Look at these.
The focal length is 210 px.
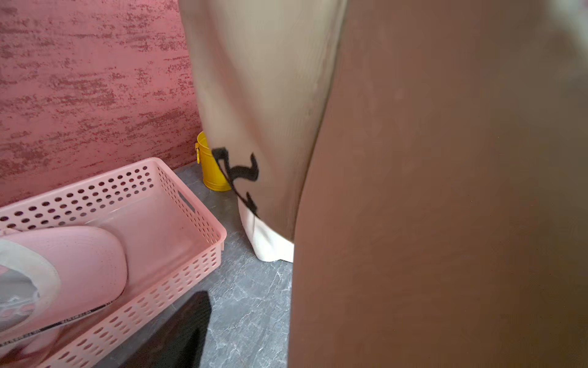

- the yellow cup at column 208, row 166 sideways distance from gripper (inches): left by 7
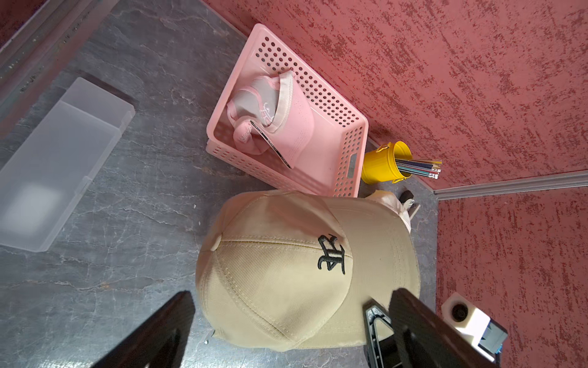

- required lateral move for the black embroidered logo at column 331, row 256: right
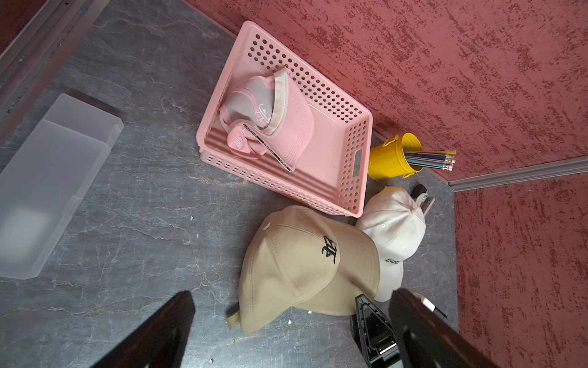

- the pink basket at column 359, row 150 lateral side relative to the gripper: right
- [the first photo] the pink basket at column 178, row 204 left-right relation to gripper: left
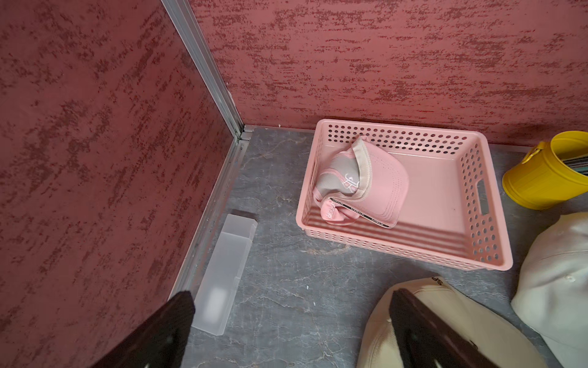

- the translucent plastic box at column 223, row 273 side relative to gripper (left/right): left
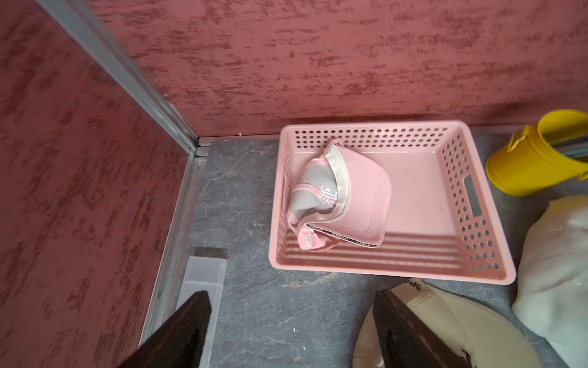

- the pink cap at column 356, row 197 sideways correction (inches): right by 5
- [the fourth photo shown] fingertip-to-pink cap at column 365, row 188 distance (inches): 16
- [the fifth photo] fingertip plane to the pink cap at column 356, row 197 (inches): 11
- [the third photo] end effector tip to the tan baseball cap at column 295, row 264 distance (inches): 9
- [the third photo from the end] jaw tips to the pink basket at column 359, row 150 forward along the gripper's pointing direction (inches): 16
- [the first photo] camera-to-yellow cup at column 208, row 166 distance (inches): 19
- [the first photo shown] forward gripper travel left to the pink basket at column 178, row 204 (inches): 12
